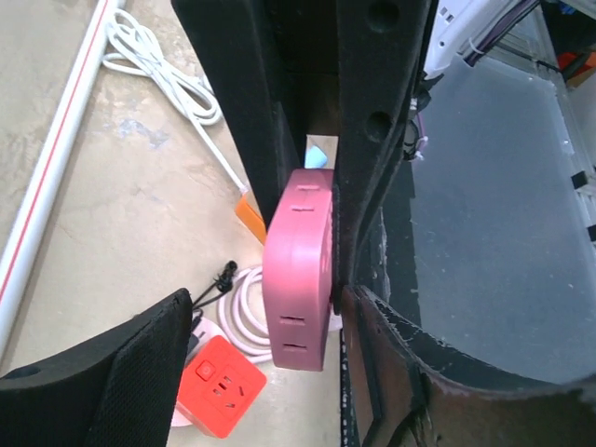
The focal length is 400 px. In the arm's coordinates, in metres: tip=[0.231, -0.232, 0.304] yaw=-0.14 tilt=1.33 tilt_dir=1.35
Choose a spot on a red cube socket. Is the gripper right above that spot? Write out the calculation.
Red cube socket: at (223, 382)
Where the gripper would land: (273, 292)
Error right in the picture ≈ 0.020 m, ignoring height (the point only appears left of the landing spot because of the viewpoint)
Error up in the picture ≈ -0.011 m
Picture right, in the arm's axes = (cos(yaw), sin(yaw)) = (cos(-0.14), sin(-0.14)) = (0.990, -0.140)
Picture up, in the arm's axes = (-sin(yaw), cos(yaw)) = (0.140, 0.990)
Move = error right × picture right + error up × picture up = 0.020 × (0.990, -0.140) + (-0.011) × (0.140, 0.990) = (0.018, -0.014) m
Goal = tip + move = (0.231, -0.232) + (0.018, -0.014) = (0.249, -0.246) m
Distance to move = √(0.018² + (-0.014)²) = 0.023 m
Lined up (within 0.02 m)? 0.023 ≥ 0.02, so no
